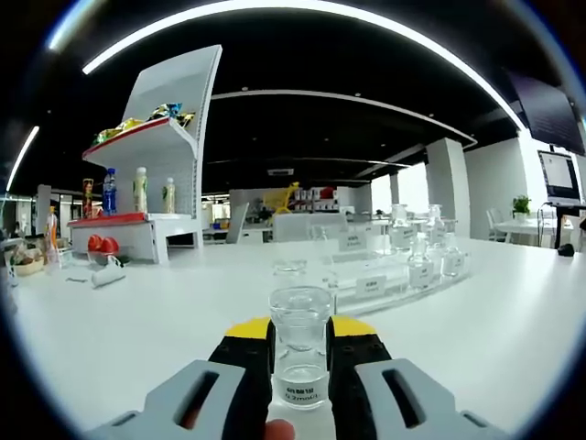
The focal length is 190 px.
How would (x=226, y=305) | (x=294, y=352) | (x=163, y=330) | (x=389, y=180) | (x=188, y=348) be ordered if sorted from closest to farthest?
(x=294, y=352) → (x=188, y=348) → (x=163, y=330) → (x=226, y=305) → (x=389, y=180)

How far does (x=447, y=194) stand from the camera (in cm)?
326.3

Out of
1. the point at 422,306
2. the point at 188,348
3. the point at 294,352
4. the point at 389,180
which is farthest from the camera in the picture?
the point at 389,180

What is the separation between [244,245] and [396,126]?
389.9 cm

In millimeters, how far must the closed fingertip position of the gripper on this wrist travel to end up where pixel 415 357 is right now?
142

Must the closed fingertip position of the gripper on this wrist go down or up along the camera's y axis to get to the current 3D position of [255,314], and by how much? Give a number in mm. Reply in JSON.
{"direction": "down", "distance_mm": 82}

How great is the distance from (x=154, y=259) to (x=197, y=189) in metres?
0.45

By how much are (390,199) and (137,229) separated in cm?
582.4

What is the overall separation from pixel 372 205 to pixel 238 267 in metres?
5.31

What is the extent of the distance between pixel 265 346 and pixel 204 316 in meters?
0.21

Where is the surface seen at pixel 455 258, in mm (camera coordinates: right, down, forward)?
(316, 71, 292)

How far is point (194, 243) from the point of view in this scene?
0.84 m

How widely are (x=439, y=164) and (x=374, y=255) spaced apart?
4.60m

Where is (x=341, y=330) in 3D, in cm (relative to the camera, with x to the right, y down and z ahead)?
(2.2, 5.4, 8.5)

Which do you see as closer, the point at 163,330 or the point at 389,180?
the point at 163,330

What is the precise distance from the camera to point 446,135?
3.14 metres

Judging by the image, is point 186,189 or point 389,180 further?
point 389,180

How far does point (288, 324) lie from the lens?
0.09 m

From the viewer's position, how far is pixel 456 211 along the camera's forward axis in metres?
3.06

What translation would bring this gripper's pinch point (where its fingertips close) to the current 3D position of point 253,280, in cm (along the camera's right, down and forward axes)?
(-10.1, 7.8, 29.1)

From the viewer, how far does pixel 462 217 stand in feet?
10.12

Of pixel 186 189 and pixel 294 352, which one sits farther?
pixel 186 189

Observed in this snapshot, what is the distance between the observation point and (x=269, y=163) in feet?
16.92

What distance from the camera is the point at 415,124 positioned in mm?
3056

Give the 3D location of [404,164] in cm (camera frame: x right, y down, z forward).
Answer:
(307.6, -170.5, 488.9)

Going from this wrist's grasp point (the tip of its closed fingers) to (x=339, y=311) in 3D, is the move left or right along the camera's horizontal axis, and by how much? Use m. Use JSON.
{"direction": "right", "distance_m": 0.058}

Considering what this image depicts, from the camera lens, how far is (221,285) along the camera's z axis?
1.216 feet
